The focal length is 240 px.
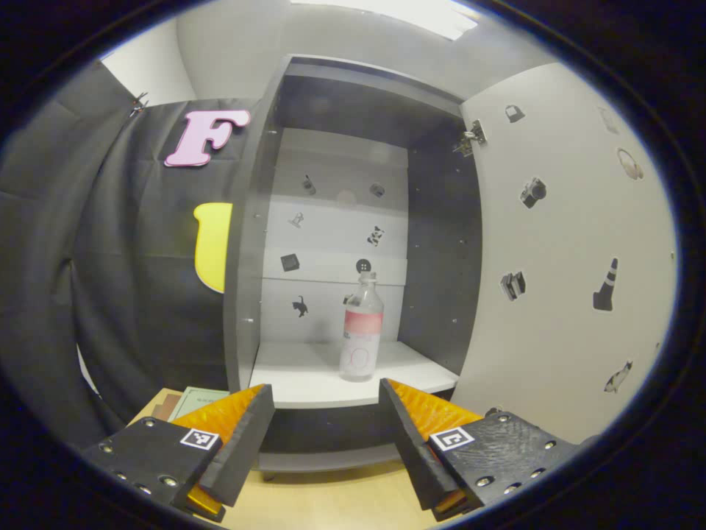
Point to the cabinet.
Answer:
(251, 243)

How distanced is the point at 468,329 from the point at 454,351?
0.208 feet

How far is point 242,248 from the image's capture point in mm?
237

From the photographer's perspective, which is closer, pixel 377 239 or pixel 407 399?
pixel 407 399

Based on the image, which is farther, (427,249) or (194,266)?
(194,266)

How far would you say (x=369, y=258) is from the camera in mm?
601

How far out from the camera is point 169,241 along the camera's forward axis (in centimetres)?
58.0

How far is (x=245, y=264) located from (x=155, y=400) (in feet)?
2.445

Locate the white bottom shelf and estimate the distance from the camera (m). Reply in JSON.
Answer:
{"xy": [312, 380], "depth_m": 0.350}

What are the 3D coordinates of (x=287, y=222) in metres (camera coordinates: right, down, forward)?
(-0.156, -0.117, 0.544)

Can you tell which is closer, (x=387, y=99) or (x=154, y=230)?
(x=387, y=99)

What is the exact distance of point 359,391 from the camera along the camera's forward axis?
0.326 m

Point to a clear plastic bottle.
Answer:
[361, 327]

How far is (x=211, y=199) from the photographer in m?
0.654

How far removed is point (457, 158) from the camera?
1.369 ft

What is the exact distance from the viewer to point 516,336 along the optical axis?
26.5cm

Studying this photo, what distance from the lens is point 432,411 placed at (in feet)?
0.321

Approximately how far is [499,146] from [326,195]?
42.8 cm

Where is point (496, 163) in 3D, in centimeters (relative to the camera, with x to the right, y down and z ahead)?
(24.9, -19.2, 31.0)

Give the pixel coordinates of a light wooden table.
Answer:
[327,500]

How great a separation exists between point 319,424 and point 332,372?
0.213 metres

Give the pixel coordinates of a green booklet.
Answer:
(198, 403)
